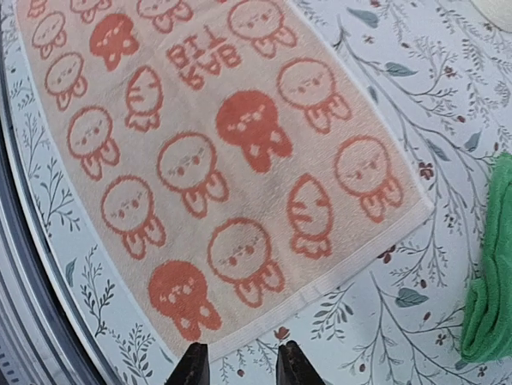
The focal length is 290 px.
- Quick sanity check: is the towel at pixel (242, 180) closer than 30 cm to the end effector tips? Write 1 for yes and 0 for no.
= 1
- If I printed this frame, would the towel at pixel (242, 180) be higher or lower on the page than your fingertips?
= higher
